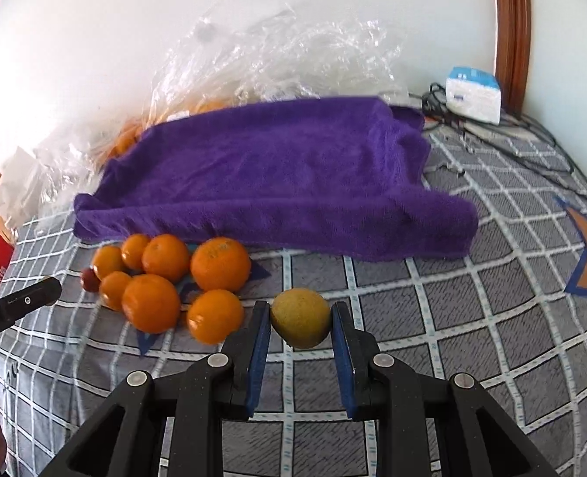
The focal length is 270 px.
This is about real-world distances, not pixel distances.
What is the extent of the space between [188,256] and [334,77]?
1.124ft

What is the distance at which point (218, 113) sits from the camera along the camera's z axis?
336 millimetres

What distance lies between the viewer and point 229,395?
0.065 metres

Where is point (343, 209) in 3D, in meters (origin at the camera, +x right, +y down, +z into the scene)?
(0.031, -0.018, 0.168)

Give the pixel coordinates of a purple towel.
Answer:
(277, 175)

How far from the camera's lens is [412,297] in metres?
0.153

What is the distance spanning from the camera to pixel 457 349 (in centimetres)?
12.4

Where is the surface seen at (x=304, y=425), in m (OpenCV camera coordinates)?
(0.005, 0.097, 0.115)

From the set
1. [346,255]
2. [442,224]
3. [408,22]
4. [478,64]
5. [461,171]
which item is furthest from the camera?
[478,64]

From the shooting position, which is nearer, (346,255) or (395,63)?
(346,255)

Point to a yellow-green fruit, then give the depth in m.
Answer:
(301, 317), 0.103 m

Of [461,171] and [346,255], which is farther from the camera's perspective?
[461,171]

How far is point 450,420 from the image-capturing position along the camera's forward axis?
0.167 ft

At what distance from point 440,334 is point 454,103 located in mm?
348

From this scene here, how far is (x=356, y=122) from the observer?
294 millimetres

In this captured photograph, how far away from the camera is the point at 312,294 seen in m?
0.112

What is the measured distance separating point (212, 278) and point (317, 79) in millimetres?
330

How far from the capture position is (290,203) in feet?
0.583

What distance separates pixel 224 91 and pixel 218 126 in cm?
9.8
